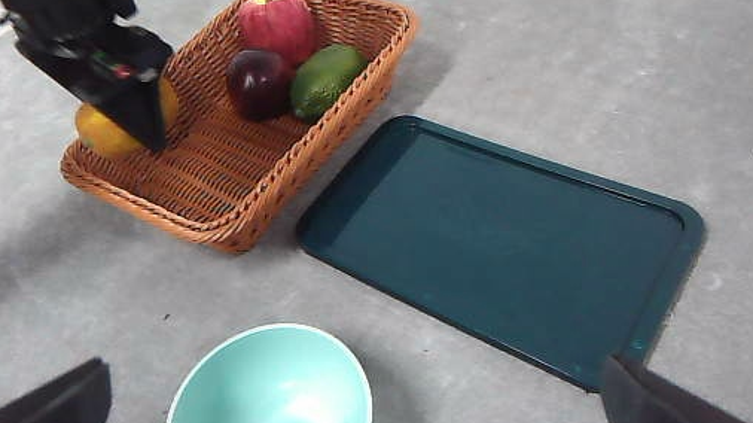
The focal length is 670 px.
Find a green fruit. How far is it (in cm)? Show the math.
Location: (325, 79)
Endpoints: (292, 110), (354, 48)
Apparent span = √((354 - 292)² + (110 - 48)²) = 88 px
Real span ≈ 7.6 cm
Distance = focal length × real span / apparent span = 670 × 7.6 / 88 = 57.9 cm
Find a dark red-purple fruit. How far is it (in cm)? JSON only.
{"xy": [258, 79], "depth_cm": 57.2}
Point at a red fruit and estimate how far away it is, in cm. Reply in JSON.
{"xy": [277, 18], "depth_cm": 60.3}
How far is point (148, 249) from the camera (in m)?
0.552
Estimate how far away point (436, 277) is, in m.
0.480
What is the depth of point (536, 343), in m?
0.434
